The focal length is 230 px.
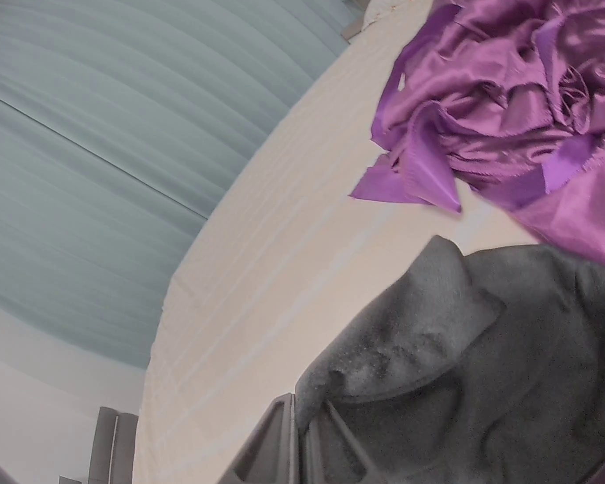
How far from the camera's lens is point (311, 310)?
8.26 inches

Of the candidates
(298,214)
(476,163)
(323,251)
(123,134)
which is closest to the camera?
(476,163)

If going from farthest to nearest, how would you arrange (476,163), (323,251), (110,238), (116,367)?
(116,367) > (110,238) > (323,251) > (476,163)

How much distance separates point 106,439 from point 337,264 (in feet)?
7.212

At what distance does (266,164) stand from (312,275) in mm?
514

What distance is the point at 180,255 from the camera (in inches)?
54.52

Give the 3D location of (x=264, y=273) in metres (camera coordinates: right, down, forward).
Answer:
(-0.054, 0.044, 0.319)

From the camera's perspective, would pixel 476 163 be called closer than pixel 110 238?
Yes

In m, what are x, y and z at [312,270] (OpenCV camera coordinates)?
(0.011, 0.030, 0.243)

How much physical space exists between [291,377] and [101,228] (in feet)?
5.203

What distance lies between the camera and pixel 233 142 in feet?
3.911

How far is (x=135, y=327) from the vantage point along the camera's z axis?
1.518m

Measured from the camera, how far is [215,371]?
28.1 centimetres

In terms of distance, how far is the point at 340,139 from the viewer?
1.201 ft

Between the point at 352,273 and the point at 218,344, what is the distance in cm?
24.5

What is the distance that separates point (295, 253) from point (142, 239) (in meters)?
1.396

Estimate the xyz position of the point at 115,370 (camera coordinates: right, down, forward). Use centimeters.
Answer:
(-168.6, 108.6, 144.9)

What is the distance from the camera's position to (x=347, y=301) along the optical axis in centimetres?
18.4

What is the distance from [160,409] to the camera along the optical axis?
1.233 feet

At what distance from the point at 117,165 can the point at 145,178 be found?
0.604 feet

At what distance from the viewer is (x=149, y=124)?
1008mm

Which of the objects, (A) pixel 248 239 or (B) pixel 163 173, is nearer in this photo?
(A) pixel 248 239
